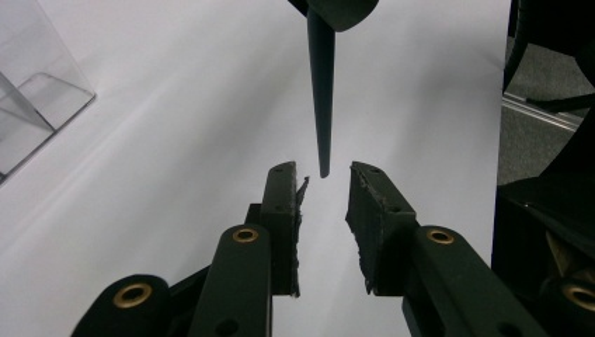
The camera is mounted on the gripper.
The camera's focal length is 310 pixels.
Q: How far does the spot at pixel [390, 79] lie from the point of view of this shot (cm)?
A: 27.8 centimetres
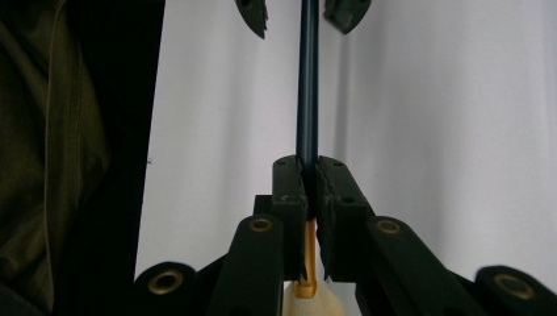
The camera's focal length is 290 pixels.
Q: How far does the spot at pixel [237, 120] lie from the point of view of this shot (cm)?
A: 19.3 centimetres
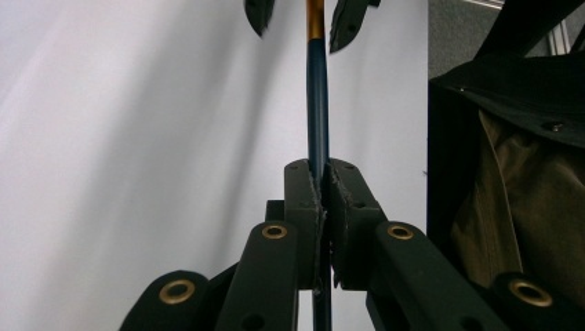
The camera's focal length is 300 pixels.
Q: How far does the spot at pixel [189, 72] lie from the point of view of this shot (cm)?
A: 20.8 centimetres
